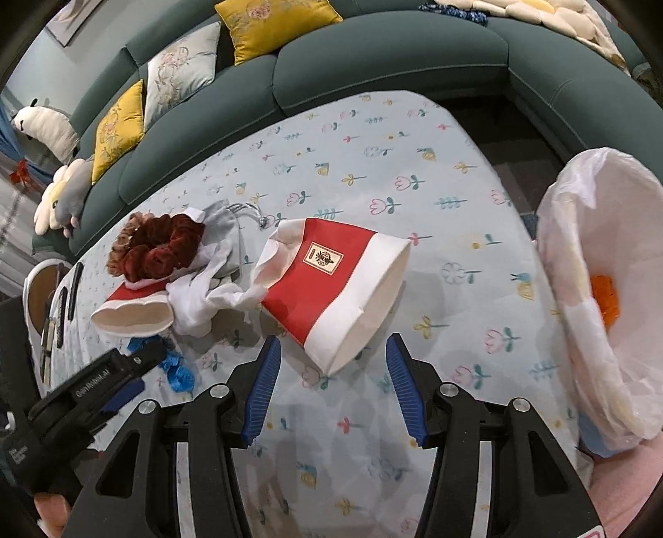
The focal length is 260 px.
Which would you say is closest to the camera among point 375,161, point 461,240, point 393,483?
point 393,483

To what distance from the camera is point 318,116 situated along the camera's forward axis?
27.3 cm

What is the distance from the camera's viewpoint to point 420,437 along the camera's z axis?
0.066 metres

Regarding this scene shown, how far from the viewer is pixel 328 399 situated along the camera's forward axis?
0.154 meters

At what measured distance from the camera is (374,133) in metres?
0.230

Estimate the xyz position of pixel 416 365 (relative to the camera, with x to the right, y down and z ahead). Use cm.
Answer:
(3.2, 3.4, 9.3)

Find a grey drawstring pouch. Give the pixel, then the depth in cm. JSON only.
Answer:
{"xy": [228, 232], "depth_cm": 23.6}

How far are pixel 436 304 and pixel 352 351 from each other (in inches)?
2.41

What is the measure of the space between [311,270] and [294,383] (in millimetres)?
78

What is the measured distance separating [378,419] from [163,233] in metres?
0.226

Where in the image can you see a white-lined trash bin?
(597, 290)

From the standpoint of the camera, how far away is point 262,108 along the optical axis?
568 millimetres

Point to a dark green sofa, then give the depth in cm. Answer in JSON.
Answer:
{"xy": [373, 70], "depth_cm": 48.6}

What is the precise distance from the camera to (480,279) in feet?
0.491

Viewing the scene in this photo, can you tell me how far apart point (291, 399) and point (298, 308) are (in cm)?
6.7

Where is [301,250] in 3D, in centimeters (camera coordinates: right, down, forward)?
(-2.1, -1.8, 16.8)

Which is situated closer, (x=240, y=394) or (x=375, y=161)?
(x=240, y=394)

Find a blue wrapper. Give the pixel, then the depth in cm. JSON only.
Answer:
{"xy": [178, 373], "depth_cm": 18.4}

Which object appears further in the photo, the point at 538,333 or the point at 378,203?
the point at 378,203

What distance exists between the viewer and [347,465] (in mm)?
133

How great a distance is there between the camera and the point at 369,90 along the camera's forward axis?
0.534 m
